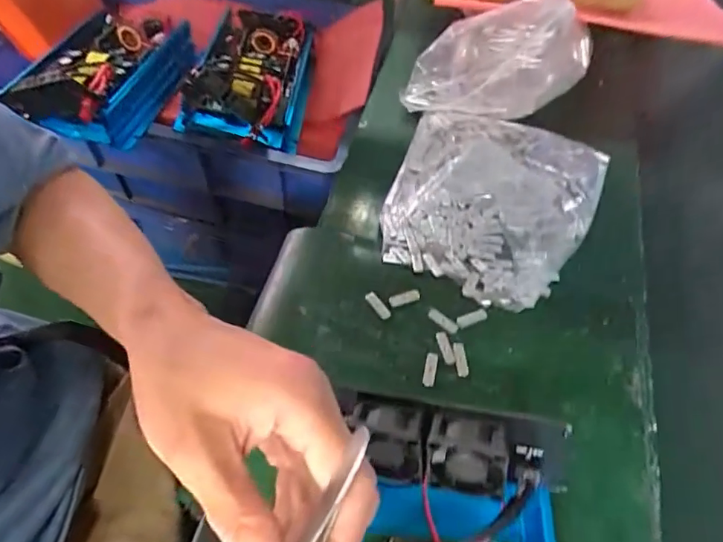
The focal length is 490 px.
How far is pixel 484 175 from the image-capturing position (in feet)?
1.55

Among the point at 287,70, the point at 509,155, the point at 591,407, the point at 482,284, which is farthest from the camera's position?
the point at 287,70

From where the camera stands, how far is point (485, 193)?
1.532ft

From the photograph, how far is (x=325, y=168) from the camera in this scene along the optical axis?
2.153 feet

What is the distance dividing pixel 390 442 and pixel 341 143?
49.6cm

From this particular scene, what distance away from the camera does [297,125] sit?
0.72 meters

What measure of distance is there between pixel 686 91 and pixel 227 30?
656mm

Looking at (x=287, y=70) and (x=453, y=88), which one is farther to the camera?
(x=287, y=70)

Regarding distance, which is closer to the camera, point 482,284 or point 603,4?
point 482,284

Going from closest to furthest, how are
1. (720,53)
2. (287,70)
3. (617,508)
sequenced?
(617,508), (720,53), (287,70)

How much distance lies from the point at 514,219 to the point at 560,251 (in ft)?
0.16

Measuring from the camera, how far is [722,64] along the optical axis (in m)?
0.59

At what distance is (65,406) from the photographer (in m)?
0.41

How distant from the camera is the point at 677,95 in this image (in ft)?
2.02

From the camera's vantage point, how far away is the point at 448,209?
452mm

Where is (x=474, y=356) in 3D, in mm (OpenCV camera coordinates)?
(86, 65, 377)

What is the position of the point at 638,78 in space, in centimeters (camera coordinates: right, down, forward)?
(34.2, -23.7, 60.9)

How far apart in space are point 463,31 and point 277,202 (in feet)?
1.16

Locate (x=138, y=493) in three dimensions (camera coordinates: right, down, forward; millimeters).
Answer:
(-179, 179, 398)

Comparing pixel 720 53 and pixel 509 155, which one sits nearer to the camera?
pixel 509 155

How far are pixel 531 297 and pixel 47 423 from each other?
40.5cm

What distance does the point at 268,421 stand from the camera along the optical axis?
0.19 meters

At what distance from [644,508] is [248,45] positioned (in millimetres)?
747
